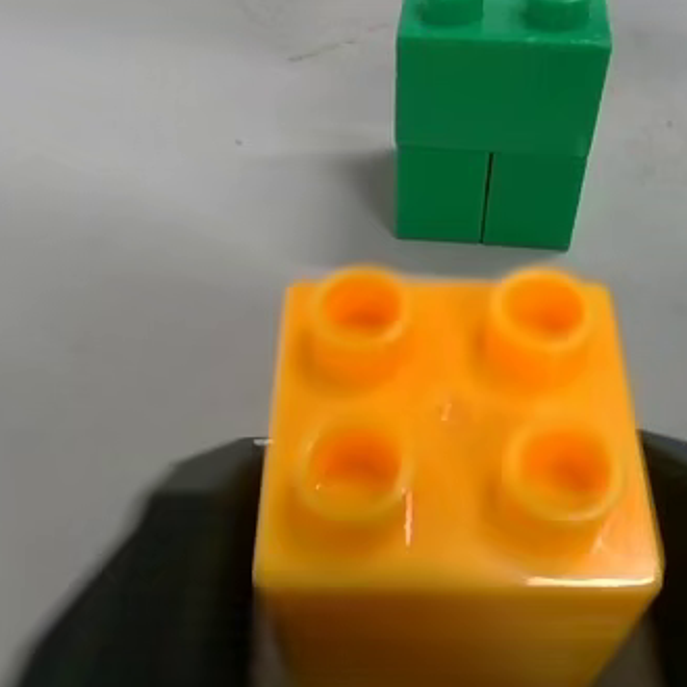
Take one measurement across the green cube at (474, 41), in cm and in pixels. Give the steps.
True size ≈ 3.0 cm
Endpoints: (398, 39), (610, 47)
Apparent size = sqrt((610 - 398)^2 + (47 - 39)^2) = 212 px
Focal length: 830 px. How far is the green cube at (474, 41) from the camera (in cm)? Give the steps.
Distance from the camera = focal length * true size / apparent size = 830 * 3.0 / 212 = 11.7 cm
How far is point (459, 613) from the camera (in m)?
0.07
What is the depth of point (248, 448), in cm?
9.3
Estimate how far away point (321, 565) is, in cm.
7.0
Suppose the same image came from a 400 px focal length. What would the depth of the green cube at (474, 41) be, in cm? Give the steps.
Distance from the camera = focal length * true size / apparent size = 400 * 3.0 / 212 = 5.7 cm
